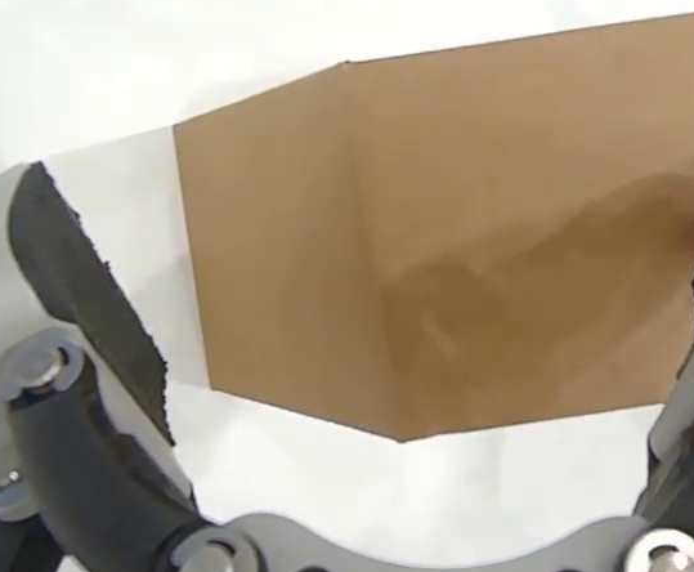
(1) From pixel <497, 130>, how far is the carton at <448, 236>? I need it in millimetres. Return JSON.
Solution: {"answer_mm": 22}
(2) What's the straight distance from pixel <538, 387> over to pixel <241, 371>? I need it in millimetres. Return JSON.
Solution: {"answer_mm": 84}
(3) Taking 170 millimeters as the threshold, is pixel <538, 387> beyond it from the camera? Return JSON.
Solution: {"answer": false}
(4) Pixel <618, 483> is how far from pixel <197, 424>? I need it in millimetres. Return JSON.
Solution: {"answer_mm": 268}
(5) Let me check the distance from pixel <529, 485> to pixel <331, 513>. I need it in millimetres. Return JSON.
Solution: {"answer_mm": 119}
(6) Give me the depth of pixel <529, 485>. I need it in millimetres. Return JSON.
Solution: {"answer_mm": 302}
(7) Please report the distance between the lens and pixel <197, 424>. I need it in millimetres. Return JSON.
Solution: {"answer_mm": 196}
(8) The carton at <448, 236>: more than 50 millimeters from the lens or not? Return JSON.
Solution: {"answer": true}
